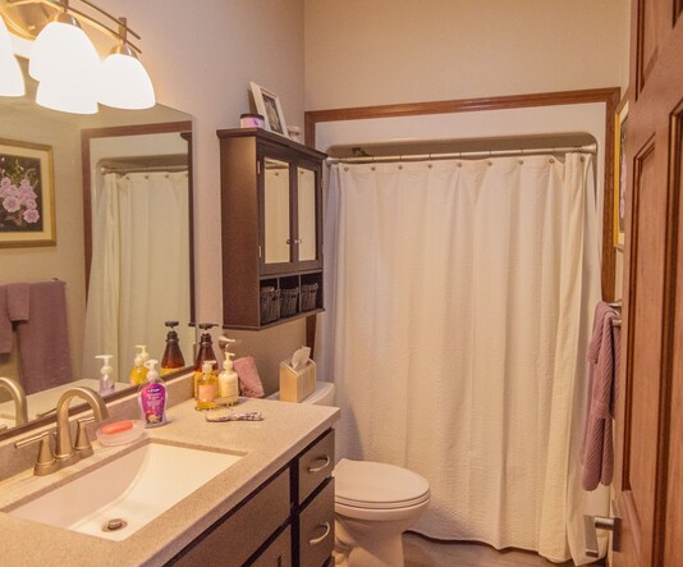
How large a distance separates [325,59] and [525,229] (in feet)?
4.40

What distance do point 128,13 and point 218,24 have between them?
1.65 ft

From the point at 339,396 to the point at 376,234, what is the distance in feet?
2.87

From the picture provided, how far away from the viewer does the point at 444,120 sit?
263 centimetres

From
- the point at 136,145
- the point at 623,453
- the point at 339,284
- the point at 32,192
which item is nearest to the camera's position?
the point at 623,453

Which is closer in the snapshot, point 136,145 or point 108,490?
point 108,490

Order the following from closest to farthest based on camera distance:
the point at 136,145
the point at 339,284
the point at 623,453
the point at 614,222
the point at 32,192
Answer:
1. the point at 623,453
2. the point at 32,192
3. the point at 136,145
4. the point at 614,222
5. the point at 339,284

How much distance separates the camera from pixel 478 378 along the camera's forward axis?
2.61m

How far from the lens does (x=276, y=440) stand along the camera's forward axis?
150 cm

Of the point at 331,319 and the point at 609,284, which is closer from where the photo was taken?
the point at 609,284

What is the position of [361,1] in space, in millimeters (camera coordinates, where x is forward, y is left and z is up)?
(2705, -100, 1421)

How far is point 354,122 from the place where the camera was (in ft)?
9.08

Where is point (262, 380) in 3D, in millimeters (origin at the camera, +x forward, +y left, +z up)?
(2482, 362, -447)

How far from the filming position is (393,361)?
2761mm

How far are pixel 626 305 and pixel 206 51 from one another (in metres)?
1.71

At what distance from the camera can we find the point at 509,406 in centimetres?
258

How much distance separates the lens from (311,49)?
2.81 m

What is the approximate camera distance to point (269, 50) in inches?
96.8

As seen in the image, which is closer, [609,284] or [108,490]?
[108,490]

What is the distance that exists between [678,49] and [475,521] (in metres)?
2.50

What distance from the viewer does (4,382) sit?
1.27m

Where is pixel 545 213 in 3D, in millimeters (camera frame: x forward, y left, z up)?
(2485, -940, 324)

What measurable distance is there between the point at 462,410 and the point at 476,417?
0.08 metres
